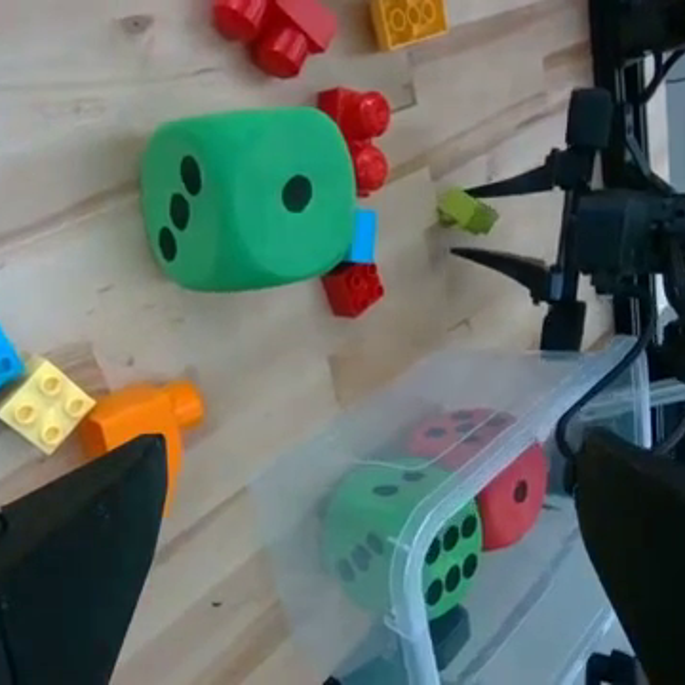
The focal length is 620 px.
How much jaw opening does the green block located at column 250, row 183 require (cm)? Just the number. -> 10.4
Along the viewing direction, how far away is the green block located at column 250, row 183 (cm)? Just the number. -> 26.2
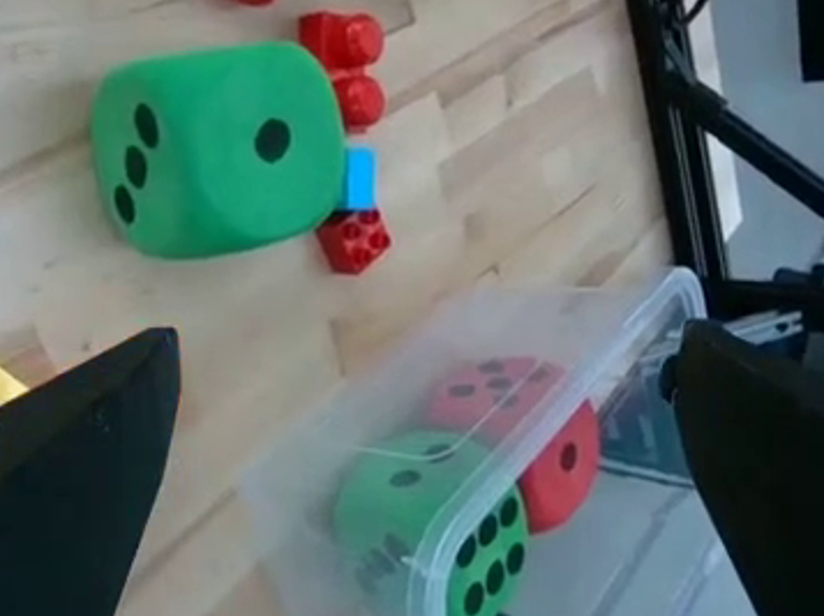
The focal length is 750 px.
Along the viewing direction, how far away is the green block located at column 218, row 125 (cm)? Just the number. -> 27.5
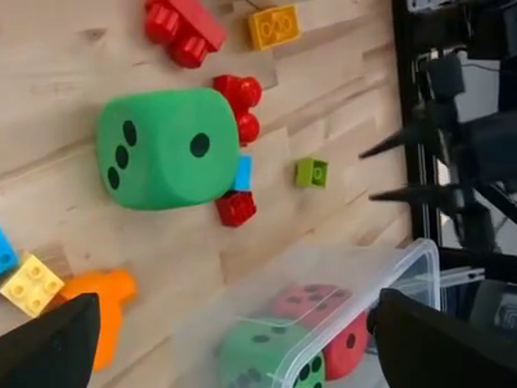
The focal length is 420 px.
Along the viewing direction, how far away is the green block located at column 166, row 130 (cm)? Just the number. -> 26.5
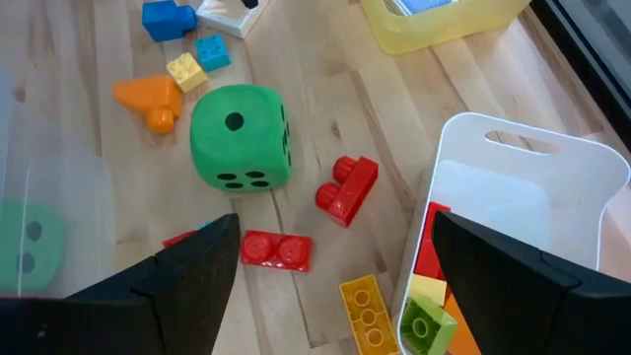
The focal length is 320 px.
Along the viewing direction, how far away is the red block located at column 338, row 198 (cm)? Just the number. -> 29.1
